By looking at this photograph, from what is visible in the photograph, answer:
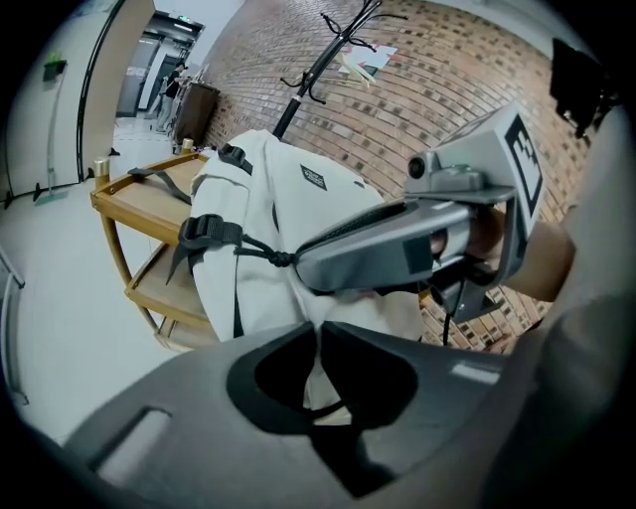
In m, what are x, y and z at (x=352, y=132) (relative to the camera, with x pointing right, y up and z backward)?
(0.191, 0.661, -0.685)

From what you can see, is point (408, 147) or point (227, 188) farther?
point (408, 147)

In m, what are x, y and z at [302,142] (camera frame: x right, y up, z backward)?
(-0.097, 0.725, -0.856)

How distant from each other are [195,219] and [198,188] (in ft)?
0.23

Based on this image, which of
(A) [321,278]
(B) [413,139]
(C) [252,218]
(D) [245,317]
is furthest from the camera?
(B) [413,139]

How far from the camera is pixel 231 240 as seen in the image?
0.12m

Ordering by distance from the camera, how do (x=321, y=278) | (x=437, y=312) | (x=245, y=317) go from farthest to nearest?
(x=437, y=312), (x=245, y=317), (x=321, y=278)

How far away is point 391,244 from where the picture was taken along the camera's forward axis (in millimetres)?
68

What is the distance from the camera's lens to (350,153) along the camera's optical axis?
72.2 centimetres

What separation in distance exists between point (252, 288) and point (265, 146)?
23.3 centimetres

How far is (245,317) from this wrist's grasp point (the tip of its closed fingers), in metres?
0.07

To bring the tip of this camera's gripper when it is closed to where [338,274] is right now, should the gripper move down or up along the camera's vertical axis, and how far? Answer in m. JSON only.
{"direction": "up", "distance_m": 0.041}

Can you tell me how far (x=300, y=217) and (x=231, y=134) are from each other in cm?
193.5

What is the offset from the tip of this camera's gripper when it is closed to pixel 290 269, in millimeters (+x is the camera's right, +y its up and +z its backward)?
(-30, 39, -11)

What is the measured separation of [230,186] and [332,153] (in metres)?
0.82

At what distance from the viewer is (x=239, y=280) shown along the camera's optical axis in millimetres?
112

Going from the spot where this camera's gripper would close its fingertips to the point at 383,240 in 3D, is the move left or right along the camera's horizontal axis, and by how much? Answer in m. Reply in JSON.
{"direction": "right", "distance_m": 0.024}

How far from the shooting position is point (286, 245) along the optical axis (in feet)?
0.42

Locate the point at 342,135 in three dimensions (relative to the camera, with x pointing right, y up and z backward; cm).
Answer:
(14.1, 66.2, -71.6)

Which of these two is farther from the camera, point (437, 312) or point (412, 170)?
point (437, 312)

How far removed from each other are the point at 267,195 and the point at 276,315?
124mm

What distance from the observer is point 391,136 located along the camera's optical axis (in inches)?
23.29

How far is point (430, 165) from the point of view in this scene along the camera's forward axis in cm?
9.3

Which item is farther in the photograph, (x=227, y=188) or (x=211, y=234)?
(x=227, y=188)

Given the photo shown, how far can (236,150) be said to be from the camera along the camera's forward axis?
0.536 feet

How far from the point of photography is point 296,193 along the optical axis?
15.1 cm

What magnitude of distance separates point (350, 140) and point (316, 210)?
0.81 metres
